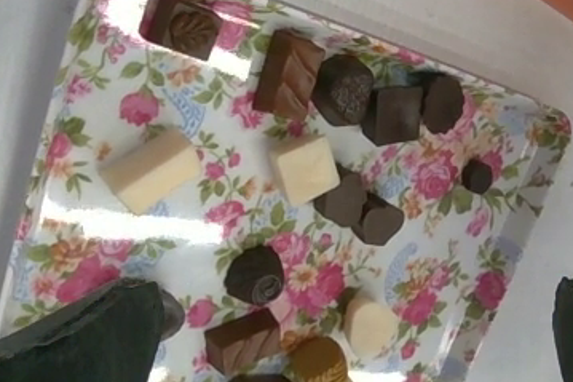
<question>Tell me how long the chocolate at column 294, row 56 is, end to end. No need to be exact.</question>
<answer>around 36 millimetres</answer>
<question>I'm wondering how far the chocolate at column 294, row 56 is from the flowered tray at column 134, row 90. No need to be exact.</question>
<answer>around 67 millimetres</answer>
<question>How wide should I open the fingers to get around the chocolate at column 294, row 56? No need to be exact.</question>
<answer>around 23 millimetres</answer>
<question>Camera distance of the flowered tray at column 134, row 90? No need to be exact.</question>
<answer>around 274 millimetres</answer>
